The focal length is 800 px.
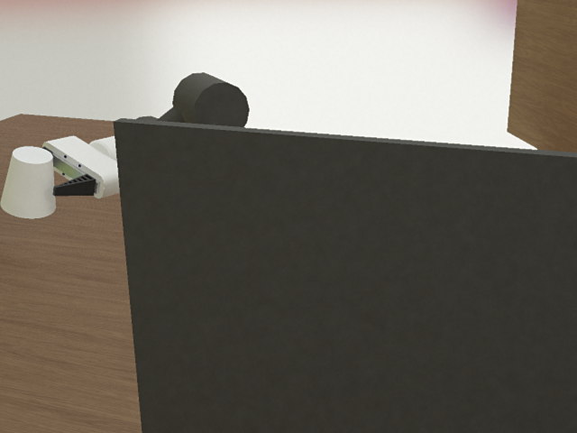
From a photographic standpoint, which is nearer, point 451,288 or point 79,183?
point 451,288

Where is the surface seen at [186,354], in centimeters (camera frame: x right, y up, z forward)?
(-14.5, -19.5, 113.8)

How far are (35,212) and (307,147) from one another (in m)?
0.452

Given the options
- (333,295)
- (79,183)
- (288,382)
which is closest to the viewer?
(333,295)

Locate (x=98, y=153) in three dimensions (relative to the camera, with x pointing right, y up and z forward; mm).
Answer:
(-300, 99, 1271)

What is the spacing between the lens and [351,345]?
3.410 ft

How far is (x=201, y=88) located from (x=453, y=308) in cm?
51.7

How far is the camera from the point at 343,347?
1045 mm

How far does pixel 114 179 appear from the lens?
122.5 centimetres

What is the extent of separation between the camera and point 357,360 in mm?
1043

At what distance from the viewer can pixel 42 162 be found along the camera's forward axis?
1155 mm

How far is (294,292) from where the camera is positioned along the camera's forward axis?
1.043 metres

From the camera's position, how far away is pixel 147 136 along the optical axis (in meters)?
1.041

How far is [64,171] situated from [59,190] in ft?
0.255

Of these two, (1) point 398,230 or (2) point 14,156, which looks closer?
(1) point 398,230

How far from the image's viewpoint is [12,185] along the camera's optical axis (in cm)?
116.2

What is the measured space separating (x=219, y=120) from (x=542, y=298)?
56.3cm

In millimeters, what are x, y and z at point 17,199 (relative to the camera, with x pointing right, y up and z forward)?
(-393, 24, 1164)

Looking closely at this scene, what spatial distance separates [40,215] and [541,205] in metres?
0.709

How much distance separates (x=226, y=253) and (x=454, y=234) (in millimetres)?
302

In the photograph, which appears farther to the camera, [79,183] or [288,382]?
[79,183]

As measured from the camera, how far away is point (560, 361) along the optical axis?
0.947m

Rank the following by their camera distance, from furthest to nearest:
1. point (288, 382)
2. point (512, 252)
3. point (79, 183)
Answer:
point (79, 183), point (288, 382), point (512, 252)
